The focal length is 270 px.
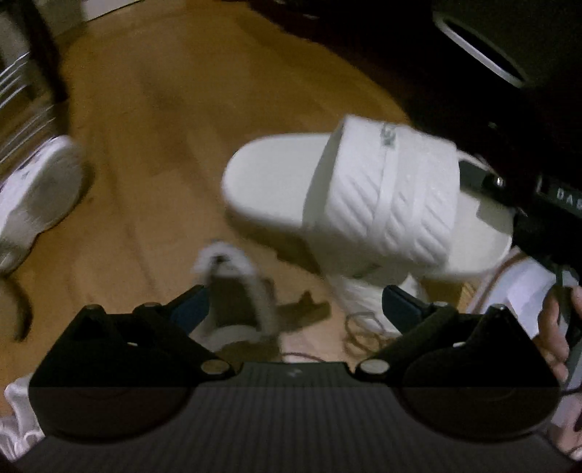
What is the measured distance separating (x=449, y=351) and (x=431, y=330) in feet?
0.054

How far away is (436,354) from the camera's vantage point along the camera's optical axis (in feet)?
0.207

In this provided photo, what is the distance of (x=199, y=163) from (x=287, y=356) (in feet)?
0.935

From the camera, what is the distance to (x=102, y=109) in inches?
14.96

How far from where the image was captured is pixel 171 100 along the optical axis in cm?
41.1

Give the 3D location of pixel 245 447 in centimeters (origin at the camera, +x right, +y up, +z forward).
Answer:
(-0.9, -4.0, 3.9)

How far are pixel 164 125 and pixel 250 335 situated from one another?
1.160 ft

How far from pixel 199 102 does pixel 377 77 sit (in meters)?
0.406

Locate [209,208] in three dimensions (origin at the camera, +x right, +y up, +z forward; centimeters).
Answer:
(-11.1, 3.9, 34.2)

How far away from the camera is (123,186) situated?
0.331 meters

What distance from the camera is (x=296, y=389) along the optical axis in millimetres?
56

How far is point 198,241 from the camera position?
322 mm

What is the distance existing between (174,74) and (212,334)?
0.499m

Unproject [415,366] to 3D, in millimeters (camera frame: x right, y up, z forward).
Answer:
(32, -34, 60)

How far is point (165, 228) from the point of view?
320 mm

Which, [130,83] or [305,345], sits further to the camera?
[130,83]

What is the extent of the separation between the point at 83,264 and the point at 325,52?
0.676 meters

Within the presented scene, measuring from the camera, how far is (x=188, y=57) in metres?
0.475

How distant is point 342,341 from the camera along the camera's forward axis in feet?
0.991

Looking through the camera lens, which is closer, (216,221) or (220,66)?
(216,221)
